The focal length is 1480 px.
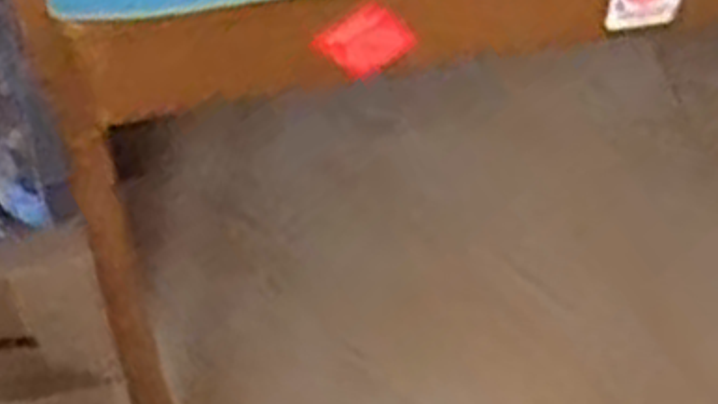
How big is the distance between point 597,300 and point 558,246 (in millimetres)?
68

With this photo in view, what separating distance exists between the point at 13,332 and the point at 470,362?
441 millimetres

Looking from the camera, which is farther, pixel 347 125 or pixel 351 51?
pixel 347 125

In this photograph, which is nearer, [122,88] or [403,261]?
[122,88]

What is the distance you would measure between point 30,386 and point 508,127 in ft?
1.805

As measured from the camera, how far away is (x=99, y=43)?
2.554ft

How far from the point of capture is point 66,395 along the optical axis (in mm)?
1411

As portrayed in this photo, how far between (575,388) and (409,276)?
19.9 centimetres

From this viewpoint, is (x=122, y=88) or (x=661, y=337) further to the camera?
(x=661, y=337)

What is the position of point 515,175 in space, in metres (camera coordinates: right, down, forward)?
(0.161, -0.027, 1.524)

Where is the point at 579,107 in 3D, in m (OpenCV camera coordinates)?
(0.233, -0.101, 1.566)

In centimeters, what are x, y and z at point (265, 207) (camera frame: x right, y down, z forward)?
(-9.8, 0.6, 155.2)

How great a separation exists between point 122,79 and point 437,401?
0.726 metres

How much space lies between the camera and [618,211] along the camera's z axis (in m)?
1.532

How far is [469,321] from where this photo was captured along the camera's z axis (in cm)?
145.8

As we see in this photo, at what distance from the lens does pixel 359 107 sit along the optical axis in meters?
1.533

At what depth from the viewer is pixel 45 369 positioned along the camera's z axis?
4.634 feet

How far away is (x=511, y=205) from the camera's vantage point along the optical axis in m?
1.511

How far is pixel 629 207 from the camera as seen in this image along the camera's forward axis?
1.537 metres

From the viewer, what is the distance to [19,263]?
4.350ft

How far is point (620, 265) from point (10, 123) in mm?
623
